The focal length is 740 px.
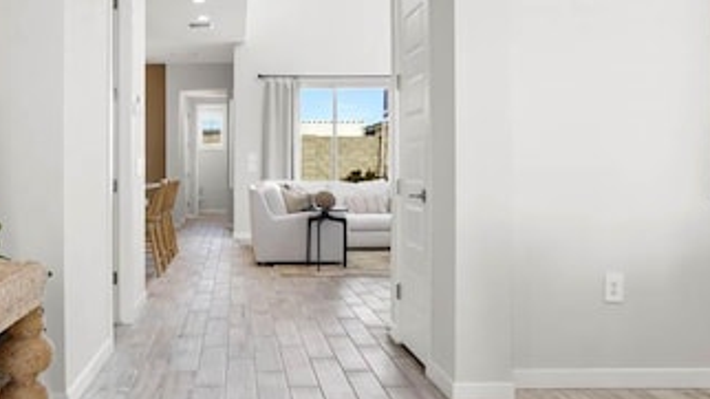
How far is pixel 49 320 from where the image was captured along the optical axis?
2669 millimetres

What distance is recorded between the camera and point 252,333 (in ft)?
13.9

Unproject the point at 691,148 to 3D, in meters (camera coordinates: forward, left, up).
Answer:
(3.55, -1.44, 0.23)

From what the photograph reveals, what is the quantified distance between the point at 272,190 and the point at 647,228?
14.8 ft

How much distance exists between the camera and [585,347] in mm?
3524

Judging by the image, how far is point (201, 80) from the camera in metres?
12.1

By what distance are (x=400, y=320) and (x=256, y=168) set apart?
6.39 metres

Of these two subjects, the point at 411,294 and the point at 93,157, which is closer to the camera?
the point at 93,157

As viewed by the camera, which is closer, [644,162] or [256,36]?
[644,162]

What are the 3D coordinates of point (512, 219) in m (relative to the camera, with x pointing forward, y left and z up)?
(3.35, -0.66, -0.08)

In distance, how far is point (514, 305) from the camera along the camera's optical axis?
135 inches

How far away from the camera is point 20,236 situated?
2.65 m

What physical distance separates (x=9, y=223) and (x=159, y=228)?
426 centimetres

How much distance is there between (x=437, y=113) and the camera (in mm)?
3345

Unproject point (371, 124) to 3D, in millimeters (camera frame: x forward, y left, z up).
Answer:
(11358, -206, 1145)

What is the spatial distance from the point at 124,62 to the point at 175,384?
7.20 ft

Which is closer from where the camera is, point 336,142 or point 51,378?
point 51,378

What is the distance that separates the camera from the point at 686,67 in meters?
3.53

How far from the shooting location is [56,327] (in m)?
2.68

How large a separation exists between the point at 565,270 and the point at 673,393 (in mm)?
670

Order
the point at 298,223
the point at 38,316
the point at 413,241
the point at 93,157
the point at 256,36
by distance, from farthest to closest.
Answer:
the point at 256,36 → the point at 298,223 → the point at 413,241 → the point at 93,157 → the point at 38,316

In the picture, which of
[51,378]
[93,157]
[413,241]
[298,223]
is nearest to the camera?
[51,378]

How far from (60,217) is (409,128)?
6.14 ft
